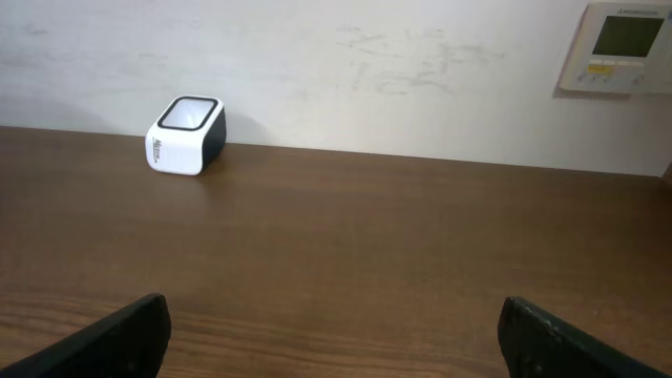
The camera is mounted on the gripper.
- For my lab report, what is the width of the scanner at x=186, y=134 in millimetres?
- 128 millimetres.
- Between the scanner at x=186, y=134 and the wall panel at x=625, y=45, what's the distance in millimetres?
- 674 millimetres.
